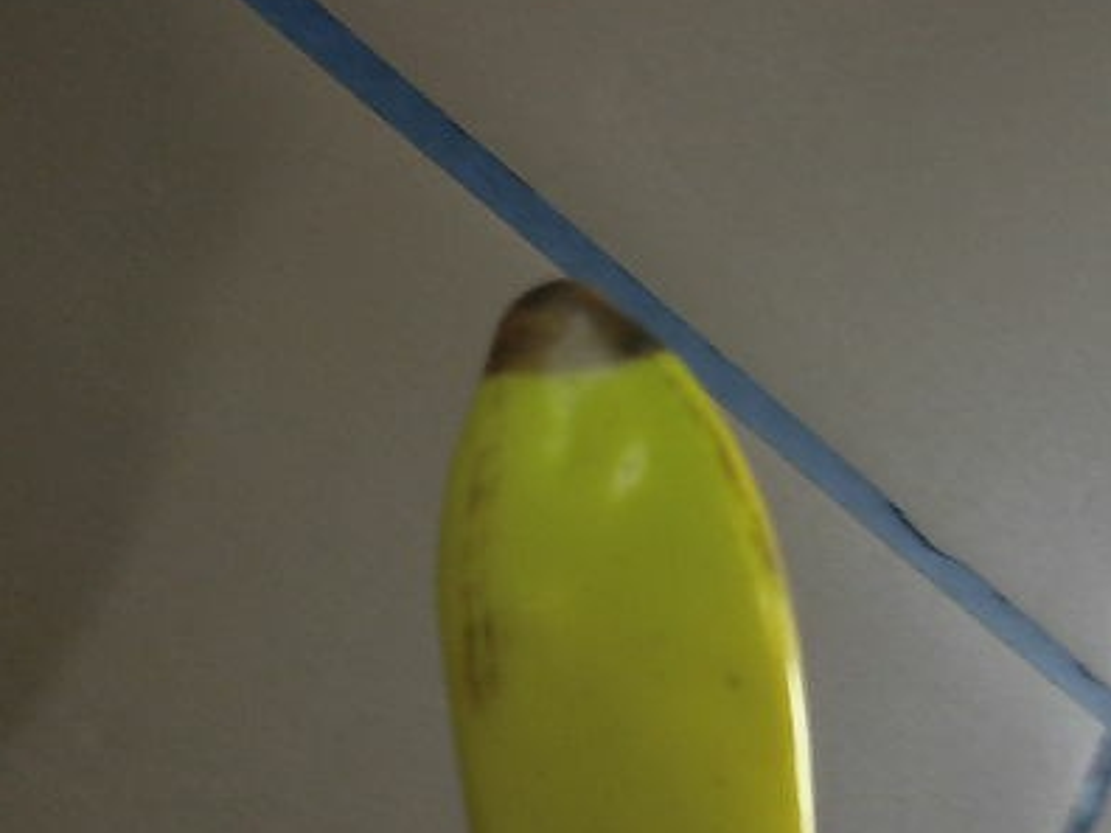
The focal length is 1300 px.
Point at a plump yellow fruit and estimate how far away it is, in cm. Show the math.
Location: (615, 612)
Edges: (445, 641), (788, 605)
Apparent size = √((788 - 445)² + (641 - 605)²) = 345 px
True size ≈ 3.4 cm
Depth = focal length · true size / apparent size = 1300 · 3.4 / 345 = 12.8 cm
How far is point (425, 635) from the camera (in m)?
0.253
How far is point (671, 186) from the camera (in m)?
0.279
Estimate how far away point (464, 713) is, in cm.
12.9
